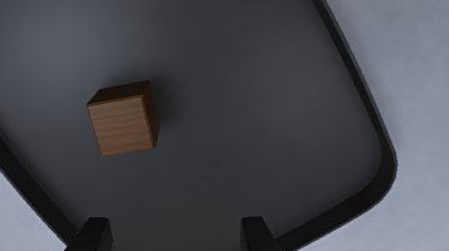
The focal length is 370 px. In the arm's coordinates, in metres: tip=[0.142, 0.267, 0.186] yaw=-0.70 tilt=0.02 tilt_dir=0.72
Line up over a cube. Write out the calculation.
Cube: at (125, 118)
Where the gripper would land: (183, 130)
Offset right in the image ≈ -0.026 m
Offset up in the image ≈ 0.019 m
Image right, in the arm's axes = (cos(yaw), sin(yaw)) = (cos(-0.70), sin(-0.70)) = (0.765, -0.644)
Image up, in the arm's axes = (-sin(yaw), cos(yaw)) = (0.644, 0.765)
Move = offset right × image right + offset up × image up = -0.026 × (0.765, -0.644) + 0.019 × (0.644, 0.765) = (-0.008, 0.031) m
New position = tip + move = (0.142, 0.267) + (-0.008, 0.031) = (0.134, 0.298) m
Distance to move = √((-0.008)² + 0.031²) = 0.032 m
Lined up already (within 0.02 m)? 0.032 ≥ 0.02, so no
